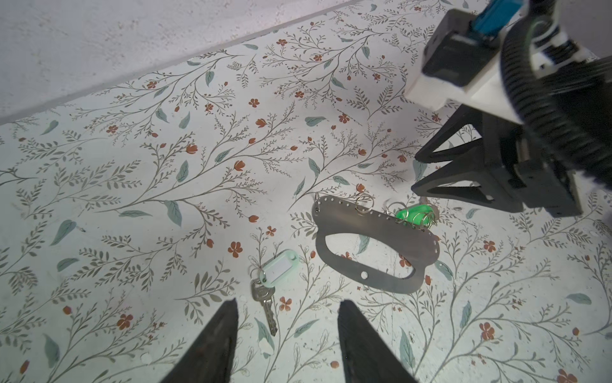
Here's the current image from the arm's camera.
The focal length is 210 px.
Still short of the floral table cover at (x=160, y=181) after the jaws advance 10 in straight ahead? nope
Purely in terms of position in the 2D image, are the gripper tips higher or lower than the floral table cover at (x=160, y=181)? lower
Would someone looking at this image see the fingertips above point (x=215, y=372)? yep
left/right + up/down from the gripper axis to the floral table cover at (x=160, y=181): left by 6.5 in; down by 1.2 in
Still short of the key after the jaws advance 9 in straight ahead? nope
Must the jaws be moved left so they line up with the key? yep
